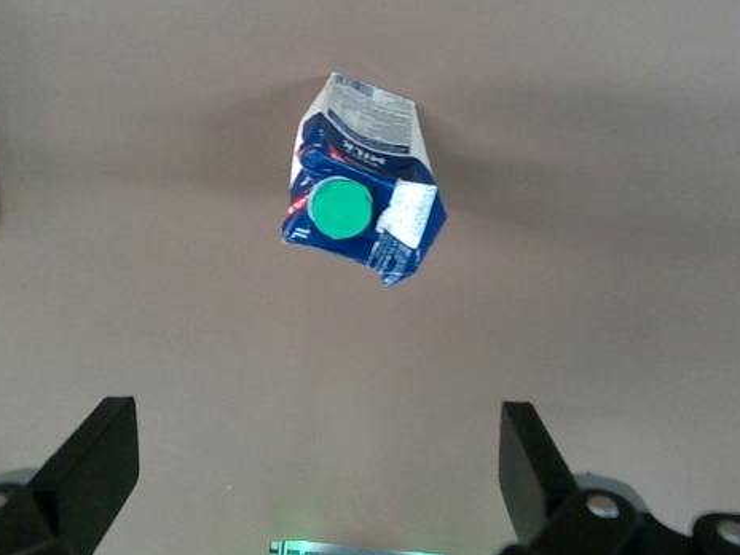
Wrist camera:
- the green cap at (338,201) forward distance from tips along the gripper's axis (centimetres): 16.6
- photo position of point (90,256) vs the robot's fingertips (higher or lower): higher
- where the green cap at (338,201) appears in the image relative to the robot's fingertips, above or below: above
